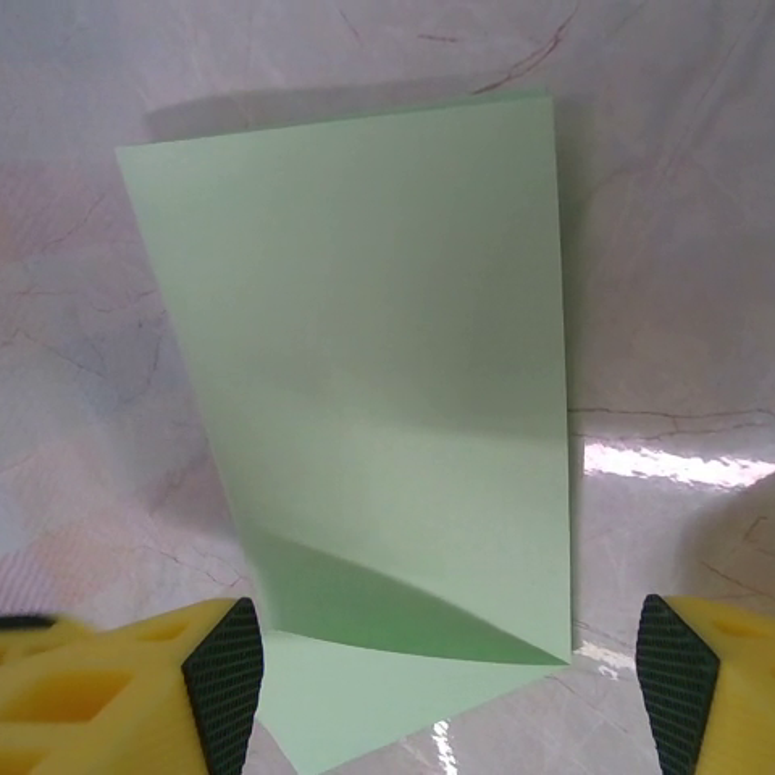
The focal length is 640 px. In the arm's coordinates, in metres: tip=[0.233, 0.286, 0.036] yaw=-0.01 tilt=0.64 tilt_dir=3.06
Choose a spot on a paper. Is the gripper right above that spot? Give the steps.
Paper: at (357, 270)
Going straight down, the gripper lands at: (535, 539)
Gap right in the image ≈ -0.035 m
Gap up in the image ≈ 0.044 m
Image right, in the arm's axes = (cos(yaw), sin(yaw)) = (cos(-0.01), sin(-0.01)) = (1.000, -0.010)
Image up, in the arm's axes = (-sin(yaw), cos(yaw)) = (0.010, 1.000)
Move = gap right * image right + gap up * image up = -0.035 * (1.000, -0.010) + 0.044 * (0.010, 1.000) = (-0.035, 0.044) m
Goal = tip + move = (0.233, 0.286) + (-0.035, 0.044) = (0.198, 0.330) m
Length of the move = sqrt((-0.035)^2 + 0.044^2) = 0.056 m
Lined up (within 0.02 m)? 0.056 >= 0.02, so no
